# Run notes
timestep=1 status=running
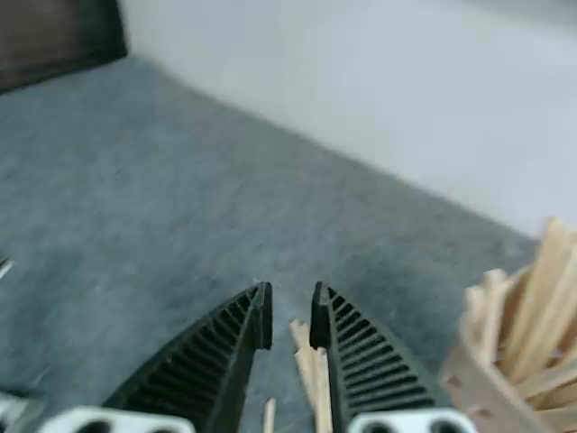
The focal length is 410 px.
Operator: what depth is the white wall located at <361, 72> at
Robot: Around 468 millimetres.
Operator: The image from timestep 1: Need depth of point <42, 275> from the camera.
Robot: Around 356 millimetres.
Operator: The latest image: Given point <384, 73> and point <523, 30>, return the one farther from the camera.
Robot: Point <384, 73>.
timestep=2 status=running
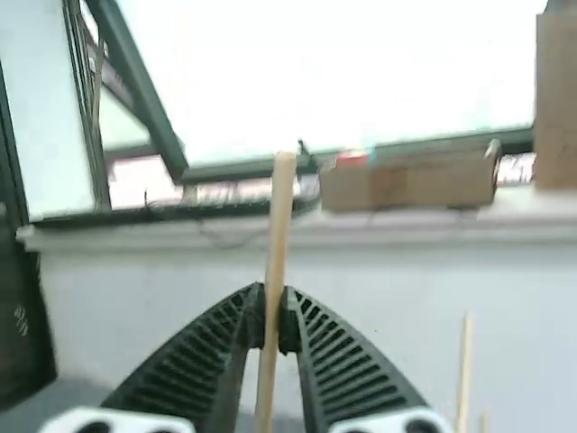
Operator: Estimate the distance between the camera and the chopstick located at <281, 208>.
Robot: Around 124 millimetres.
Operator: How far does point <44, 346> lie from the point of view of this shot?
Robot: Around 732 millimetres.
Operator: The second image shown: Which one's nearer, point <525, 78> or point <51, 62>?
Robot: Point <525, 78>.
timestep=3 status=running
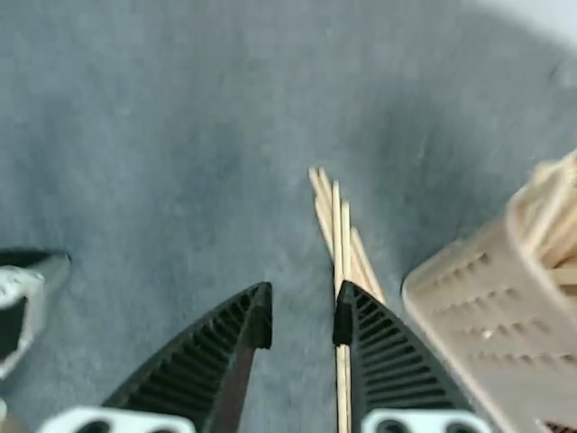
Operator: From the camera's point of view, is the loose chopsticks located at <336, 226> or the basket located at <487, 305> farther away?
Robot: The loose chopsticks.
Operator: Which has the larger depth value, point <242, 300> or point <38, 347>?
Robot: Point <38, 347>.
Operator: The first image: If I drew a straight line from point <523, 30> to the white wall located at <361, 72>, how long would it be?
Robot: Around 168 millimetres.
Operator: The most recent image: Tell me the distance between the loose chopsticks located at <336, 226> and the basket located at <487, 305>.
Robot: Around 129 millimetres.
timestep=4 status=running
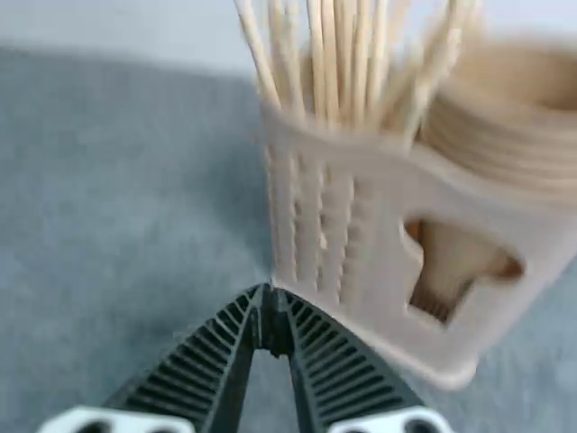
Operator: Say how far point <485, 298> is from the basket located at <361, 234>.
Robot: Around 61 millimetres.
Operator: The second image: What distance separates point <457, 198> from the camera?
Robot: Around 406 millimetres.
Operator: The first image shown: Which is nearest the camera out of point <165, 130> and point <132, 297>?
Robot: Point <132, 297>.
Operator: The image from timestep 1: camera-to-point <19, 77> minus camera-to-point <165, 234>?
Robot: Around 231 millimetres.
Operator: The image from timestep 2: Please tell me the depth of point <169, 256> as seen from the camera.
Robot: Around 595 millimetres.
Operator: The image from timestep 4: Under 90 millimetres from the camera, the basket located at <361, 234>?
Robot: No.
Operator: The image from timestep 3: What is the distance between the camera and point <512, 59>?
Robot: Around 366 millimetres.
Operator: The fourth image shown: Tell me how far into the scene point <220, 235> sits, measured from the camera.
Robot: Around 317 millimetres.
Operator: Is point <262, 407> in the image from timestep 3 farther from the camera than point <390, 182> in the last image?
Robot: Yes.
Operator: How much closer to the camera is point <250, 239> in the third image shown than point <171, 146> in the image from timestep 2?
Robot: 596 millimetres.
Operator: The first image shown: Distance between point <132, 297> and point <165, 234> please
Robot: Around 77 millimetres.
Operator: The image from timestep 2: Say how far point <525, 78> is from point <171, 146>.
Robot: Around 685 millimetres.
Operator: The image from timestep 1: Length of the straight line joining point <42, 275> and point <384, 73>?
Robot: Around 394 millimetres.
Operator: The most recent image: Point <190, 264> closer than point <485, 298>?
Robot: No.
